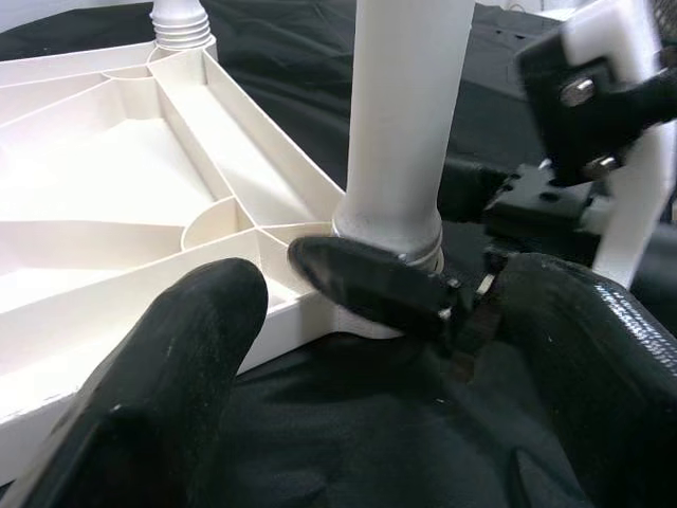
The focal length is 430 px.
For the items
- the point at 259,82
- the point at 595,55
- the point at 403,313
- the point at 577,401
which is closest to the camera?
the point at 577,401

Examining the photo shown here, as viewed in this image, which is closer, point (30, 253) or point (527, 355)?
point (527, 355)

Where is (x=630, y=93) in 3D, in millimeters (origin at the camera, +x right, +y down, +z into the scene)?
(66, -37, 100)

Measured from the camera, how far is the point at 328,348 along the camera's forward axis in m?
0.199

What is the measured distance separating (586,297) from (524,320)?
0.018 meters

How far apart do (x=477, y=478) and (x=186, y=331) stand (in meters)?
0.138

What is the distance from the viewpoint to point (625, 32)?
9.9 centimetres

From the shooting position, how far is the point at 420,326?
0.486ft

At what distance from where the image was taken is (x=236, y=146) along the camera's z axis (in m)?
0.307

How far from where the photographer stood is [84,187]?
0.264 m

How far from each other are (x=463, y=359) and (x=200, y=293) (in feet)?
0.343

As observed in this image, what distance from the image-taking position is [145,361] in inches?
2.35

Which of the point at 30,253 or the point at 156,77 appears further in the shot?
the point at 156,77

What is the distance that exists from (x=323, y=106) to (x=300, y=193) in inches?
5.29

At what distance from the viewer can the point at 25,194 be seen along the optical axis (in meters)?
0.254

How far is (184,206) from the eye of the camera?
0.826ft

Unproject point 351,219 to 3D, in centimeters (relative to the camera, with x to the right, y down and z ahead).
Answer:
(0.3, -1.4, 17.6)

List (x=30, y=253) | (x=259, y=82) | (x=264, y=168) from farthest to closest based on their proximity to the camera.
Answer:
1. (x=259, y=82)
2. (x=264, y=168)
3. (x=30, y=253)

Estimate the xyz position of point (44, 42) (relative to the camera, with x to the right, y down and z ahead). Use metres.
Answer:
(-0.281, -0.197, 0.402)

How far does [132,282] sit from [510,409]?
0.539ft

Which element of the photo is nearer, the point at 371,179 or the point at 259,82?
the point at 371,179

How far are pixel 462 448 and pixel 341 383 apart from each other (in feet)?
0.179

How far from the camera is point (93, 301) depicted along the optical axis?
0.572 ft
